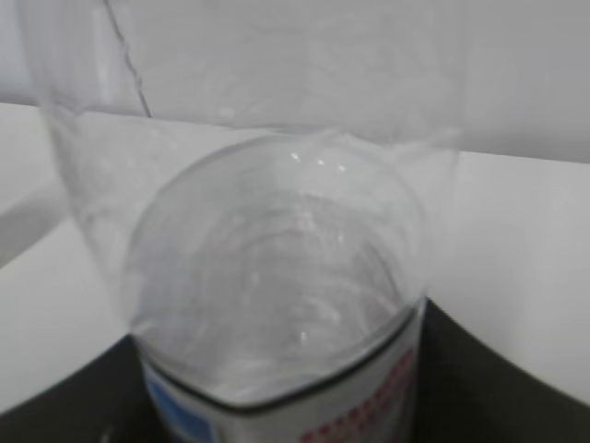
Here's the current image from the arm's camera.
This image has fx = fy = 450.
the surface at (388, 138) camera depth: 33 centimetres
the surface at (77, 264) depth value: 29 centimetres
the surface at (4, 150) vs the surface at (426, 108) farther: the surface at (4, 150)
